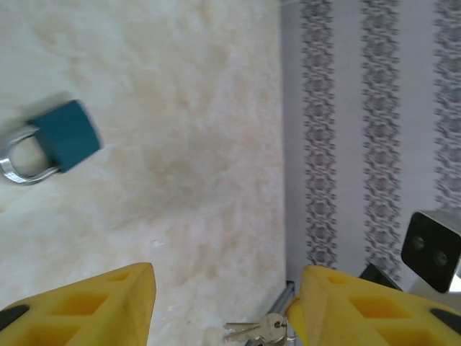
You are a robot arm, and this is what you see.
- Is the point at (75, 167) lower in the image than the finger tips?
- No.
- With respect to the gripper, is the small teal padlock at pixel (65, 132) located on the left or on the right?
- It's left for the small teal padlock at pixel (65, 132).
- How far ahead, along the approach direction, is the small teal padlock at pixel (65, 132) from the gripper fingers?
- About 10.0 centimetres, forward only.
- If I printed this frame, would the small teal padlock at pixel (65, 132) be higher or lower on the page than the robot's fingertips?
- The small teal padlock at pixel (65, 132) is higher in the frame.
